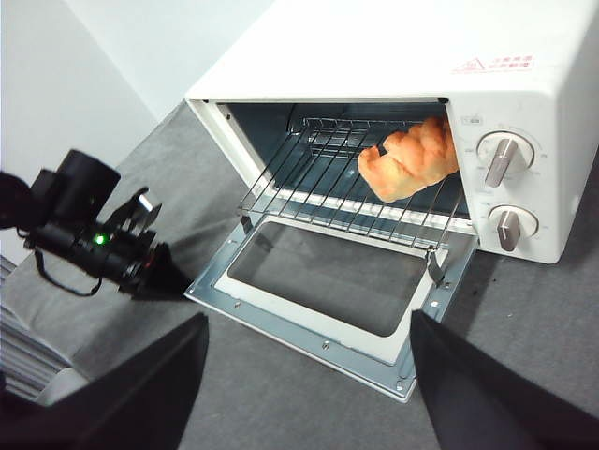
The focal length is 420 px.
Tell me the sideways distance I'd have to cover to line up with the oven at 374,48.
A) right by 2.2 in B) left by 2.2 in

A

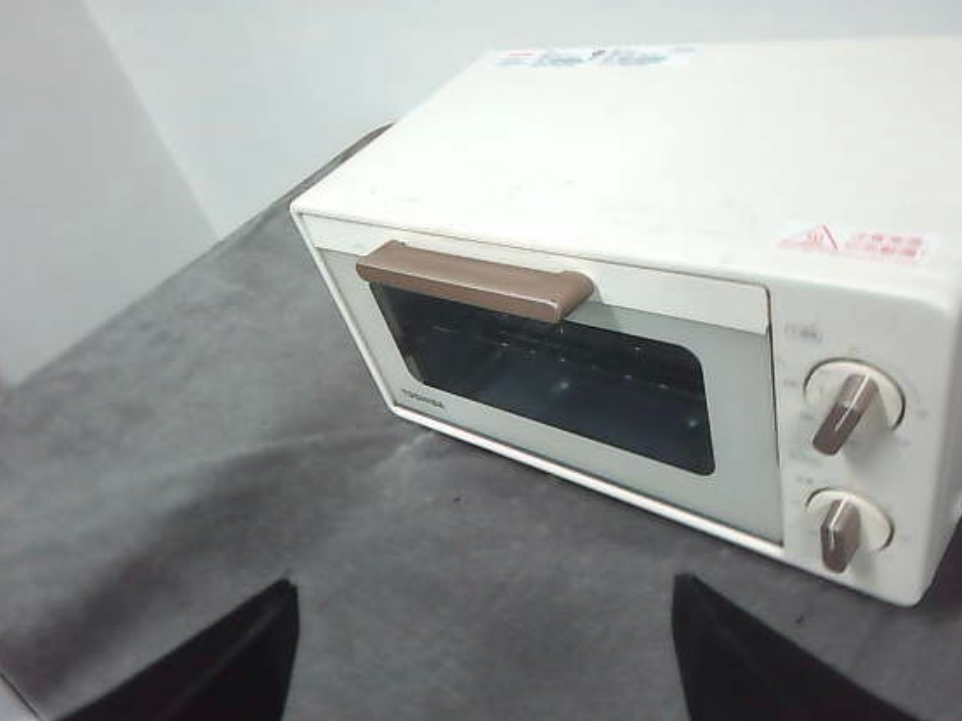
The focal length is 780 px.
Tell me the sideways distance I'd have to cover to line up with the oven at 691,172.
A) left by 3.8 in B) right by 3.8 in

B

